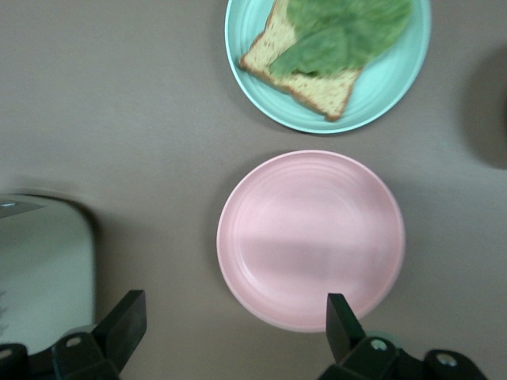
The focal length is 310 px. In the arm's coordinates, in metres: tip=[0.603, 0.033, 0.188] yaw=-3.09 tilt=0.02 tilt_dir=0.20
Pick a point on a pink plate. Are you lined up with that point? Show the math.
Pink plate: at (310, 226)
Where the gripper would land: (250, 233)
Gap right in the image ≈ 0.067 m
Gap up in the image ≈ 0.008 m
Image right, in the arm's axes = (cos(yaw), sin(yaw)) = (cos(-3.09), sin(-3.09)) = (-0.999, -0.052)
Image up, in the arm's axes = (-sin(yaw), cos(yaw)) = (0.052, -0.999)
Move = gap right × image right + gap up × image up = 0.067 × (-0.999, -0.052) + 0.008 × (0.052, -0.999) = (-0.067, -0.011) m
New position = tip + move = (0.603, 0.033) + (-0.067, -0.011) = (0.536, 0.022) m
Distance to move = √((-0.067)² + (-0.011)²) = 0.068 m
Lined up (within 0.02 m)? 0.068 ≥ 0.02, so no
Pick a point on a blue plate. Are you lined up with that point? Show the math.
Blue plate: at (384, 81)
Where the gripper would land: (250, 233)
Gap right in the image ≈ 0.141 m
Gap up in the image ≈ 0.161 m
Image right, in the arm's axes = (cos(yaw), sin(yaw)) = (cos(-3.09), sin(-3.09)) = (-0.999, -0.052)
Image up, in the arm's axes = (-sin(yaw), cos(yaw)) = (0.052, -0.999)
Move = gap right × image right + gap up × image up = 0.141 × (-0.999, -0.052) + 0.161 × (0.052, -0.999) = (-0.132, -0.168) m
New position = tip + move = (0.603, 0.033) + (-0.132, -0.168) = (0.471, -0.135) m
Distance to move = √((-0.132)² + (-0.168)²) = 0.214 m
Lined up (within 0.02 m)? 0.214 ≥ 0.02, so no
